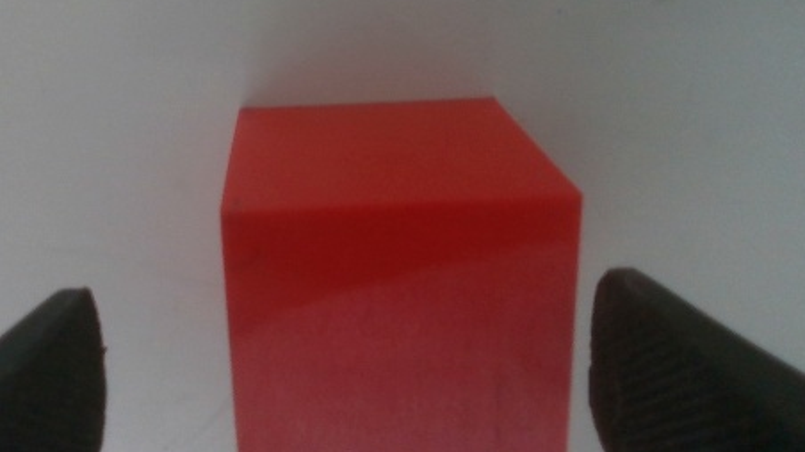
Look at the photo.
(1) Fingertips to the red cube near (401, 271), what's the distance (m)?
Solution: 0.014 meters.
